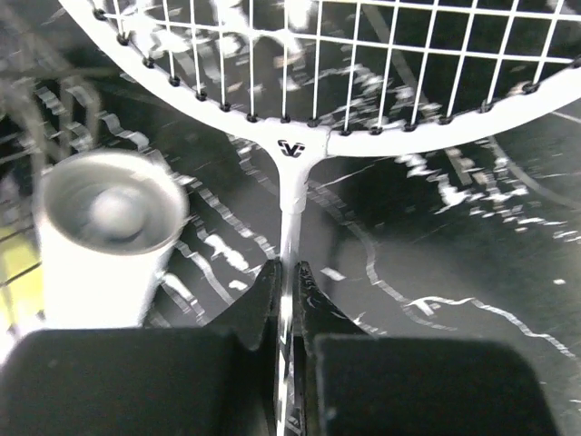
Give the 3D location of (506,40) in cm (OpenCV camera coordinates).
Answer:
(5.5, -4.7, 9.0)

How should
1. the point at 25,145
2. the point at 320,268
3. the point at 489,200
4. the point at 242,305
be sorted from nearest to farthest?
the point at 242,305
the point at 489,200
the point at 320,268
the point at 25,145

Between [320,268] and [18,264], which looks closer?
[320,268]

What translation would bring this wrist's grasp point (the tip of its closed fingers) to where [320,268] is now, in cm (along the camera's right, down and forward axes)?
(1.6, 0.3, 1.9)

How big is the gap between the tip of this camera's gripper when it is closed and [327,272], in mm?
26

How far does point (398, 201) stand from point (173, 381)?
0.371 ft

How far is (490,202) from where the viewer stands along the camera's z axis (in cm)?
11.4

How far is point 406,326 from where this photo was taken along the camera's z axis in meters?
0.16

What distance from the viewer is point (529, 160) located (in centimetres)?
10.3

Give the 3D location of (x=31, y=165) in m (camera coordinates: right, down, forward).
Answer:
(-0.199, -0.043, 0.268)

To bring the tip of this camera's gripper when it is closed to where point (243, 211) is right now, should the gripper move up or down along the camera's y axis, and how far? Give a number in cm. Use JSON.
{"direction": "up", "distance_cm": 2.4}

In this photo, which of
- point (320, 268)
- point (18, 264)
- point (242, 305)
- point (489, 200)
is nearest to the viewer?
point (242, 305)

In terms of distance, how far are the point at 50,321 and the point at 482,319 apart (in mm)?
269

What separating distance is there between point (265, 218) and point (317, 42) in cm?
8.3

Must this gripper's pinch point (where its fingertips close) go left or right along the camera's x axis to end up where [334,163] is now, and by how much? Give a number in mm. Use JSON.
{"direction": "right", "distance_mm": 18}

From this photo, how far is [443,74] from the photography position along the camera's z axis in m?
0.10

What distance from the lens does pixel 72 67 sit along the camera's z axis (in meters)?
0.20

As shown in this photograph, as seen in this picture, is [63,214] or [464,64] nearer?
[464,64]

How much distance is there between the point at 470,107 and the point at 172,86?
3.60 inches

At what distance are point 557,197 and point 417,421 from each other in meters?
0.10

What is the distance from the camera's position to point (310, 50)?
122 millimetres

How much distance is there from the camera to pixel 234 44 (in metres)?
0.14

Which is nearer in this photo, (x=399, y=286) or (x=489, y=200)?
(x=489, y=200)

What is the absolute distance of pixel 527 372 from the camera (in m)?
0.03

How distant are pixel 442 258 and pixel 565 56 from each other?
72 millimetres

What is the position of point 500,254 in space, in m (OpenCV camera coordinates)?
(0.072, 0.011, 0.120)

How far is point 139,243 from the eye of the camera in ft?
0.57
